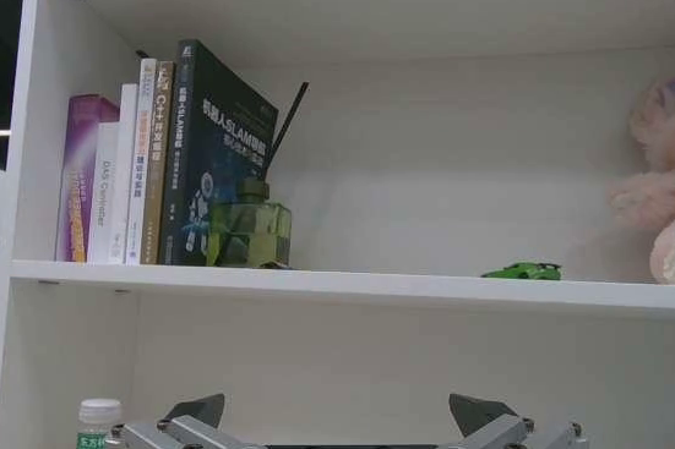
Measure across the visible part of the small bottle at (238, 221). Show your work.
True size ≈ 9.6 cm
Endpoints: (209, 220), (291, 225)
Apparent size = √((291 − 209)² + (225 − 220)²) = 82 px
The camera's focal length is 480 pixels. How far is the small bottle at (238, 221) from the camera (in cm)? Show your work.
Depth = focal length × true size / apparent size = 480 × 9.6 / 82 = 56.2 cm
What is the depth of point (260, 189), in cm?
55.8
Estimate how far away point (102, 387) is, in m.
0.637
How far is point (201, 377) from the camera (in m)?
0.685
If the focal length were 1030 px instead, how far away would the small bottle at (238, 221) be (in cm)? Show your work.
Depth = focal length × true size / apparent size = 1030 × 9.6 / 82 = 120.6 cm
